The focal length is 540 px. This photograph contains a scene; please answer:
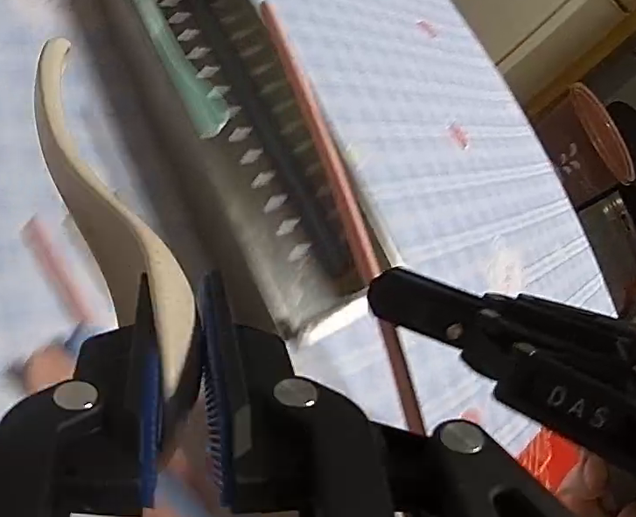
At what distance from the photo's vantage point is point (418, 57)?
0.520m

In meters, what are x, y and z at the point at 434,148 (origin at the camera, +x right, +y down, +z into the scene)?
(0.104, -0.091, 0.457)

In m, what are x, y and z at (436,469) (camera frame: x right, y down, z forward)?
(0.019, 0.032, 0.075)

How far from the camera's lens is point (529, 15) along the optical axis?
1.662 metres

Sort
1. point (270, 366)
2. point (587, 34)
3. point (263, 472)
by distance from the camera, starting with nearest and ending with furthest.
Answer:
point (263, 472) < point (270, 366) < point (587, 34)

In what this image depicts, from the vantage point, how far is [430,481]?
3.05 inches

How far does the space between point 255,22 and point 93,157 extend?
0.469 ft

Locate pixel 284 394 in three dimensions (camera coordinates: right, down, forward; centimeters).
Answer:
(-0.4, 2.2, 8.4)

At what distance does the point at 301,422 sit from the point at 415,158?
0.373 m

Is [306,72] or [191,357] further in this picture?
[306,72]

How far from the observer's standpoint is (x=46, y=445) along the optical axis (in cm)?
6.6

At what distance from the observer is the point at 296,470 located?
0.075 m

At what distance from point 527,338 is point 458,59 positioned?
0.494 m

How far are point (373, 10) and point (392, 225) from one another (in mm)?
261

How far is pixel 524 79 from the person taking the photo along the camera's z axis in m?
1.906

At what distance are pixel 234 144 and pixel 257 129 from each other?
0.082ft

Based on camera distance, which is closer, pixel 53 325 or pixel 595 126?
pixel 53 325

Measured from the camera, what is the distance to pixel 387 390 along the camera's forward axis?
0.312 meters

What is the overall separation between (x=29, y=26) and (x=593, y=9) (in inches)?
75.03

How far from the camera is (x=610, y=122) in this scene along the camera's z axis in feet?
3.828

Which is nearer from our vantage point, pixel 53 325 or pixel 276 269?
pixel 53 325

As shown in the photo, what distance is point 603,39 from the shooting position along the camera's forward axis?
1872 millimetres

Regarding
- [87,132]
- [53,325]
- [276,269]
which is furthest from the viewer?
[276,269]
